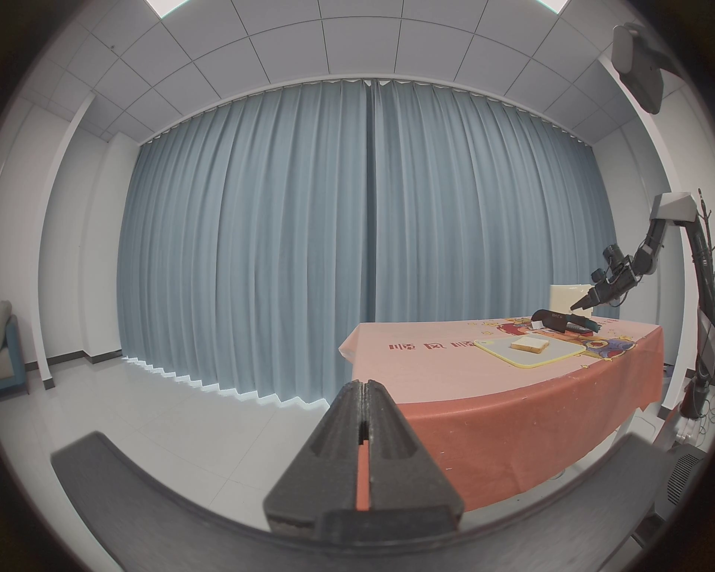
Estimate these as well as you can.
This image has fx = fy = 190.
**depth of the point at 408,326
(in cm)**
73.3

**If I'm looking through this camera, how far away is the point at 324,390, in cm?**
135.4

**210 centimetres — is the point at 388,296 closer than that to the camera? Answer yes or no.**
Yes

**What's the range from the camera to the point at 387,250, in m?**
1.285

